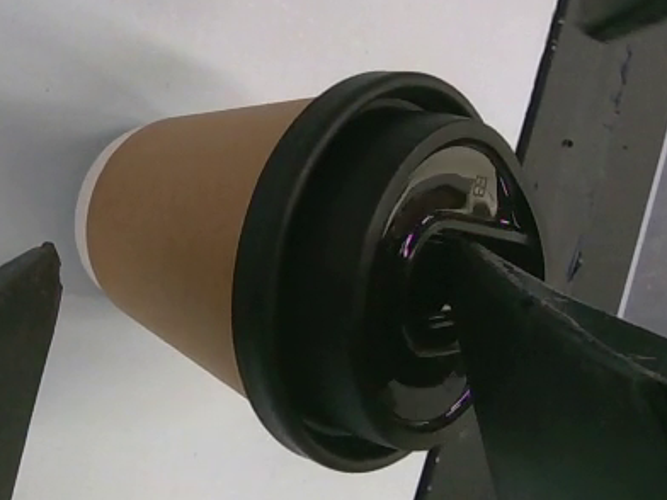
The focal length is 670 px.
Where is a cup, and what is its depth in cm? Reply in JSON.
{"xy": [276, 238], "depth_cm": 12.2}
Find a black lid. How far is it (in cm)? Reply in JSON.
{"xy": [390, 167], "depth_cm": 12.5}
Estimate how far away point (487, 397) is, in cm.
12.4
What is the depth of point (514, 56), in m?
0.315
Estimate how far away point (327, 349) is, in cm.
12.2
